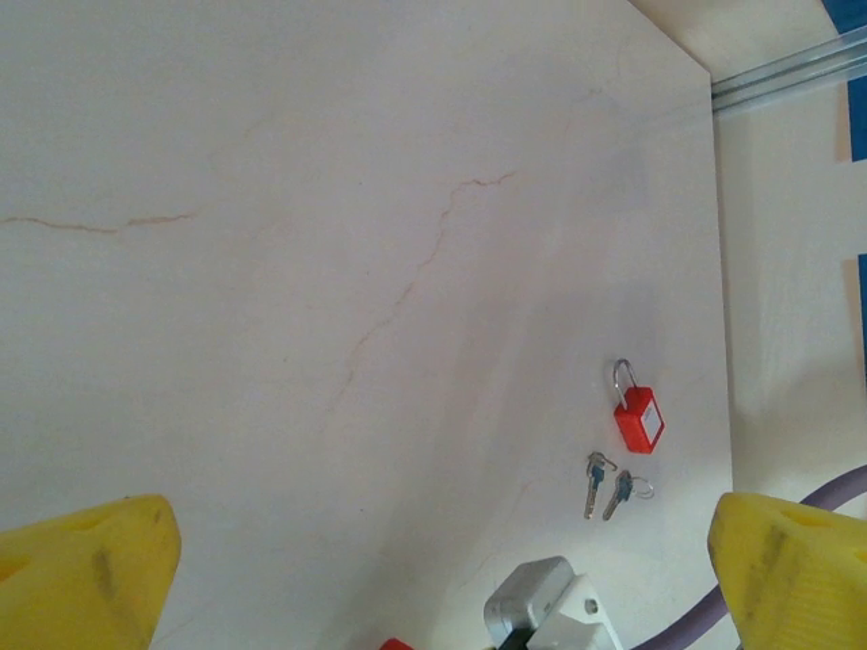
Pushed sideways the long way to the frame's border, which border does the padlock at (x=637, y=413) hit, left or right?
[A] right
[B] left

[B] left

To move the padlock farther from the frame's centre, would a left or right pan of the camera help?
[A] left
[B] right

[A] left

